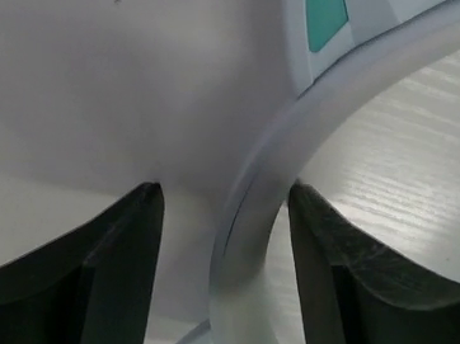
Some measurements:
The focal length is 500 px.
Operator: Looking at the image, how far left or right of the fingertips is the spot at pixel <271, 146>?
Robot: Right by 1.2 centimetres
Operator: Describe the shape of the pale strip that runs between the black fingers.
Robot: A curved arc
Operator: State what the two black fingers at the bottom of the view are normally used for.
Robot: They are used for gripping and picking up objects.
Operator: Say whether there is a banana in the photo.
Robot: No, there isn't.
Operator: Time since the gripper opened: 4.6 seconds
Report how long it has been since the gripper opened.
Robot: 4.6 seconds
